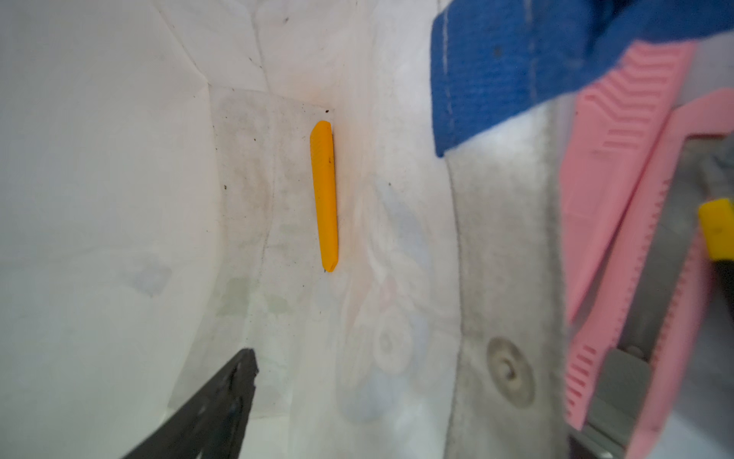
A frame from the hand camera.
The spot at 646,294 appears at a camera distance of 4.4 inches.
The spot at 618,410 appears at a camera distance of 4.2 inches.
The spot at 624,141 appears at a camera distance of 4.7 inches.
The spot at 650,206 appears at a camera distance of 4.4 inches.
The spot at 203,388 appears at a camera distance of 2.9 inches.
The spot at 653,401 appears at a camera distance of 4.0 inches.
